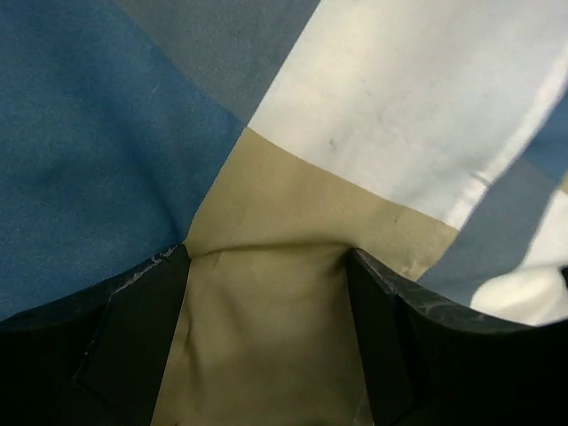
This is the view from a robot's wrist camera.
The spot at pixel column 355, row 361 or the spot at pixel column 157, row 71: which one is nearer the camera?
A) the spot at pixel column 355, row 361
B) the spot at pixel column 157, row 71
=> B
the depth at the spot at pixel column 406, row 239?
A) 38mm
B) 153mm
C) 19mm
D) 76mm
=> B
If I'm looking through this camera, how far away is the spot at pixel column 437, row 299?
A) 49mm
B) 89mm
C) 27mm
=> B
